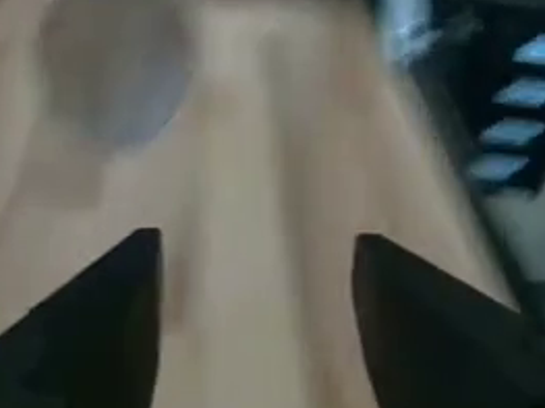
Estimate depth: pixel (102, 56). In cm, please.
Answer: It's roughly 42.3cm from the lens.
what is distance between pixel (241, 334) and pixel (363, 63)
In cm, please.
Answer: It comes to 27.2cm.
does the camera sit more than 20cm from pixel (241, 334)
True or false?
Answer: True.
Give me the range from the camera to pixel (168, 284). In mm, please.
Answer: 280mm or so.
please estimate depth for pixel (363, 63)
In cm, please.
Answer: 48.0cm or so.
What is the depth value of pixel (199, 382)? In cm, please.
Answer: About 24.7cm.
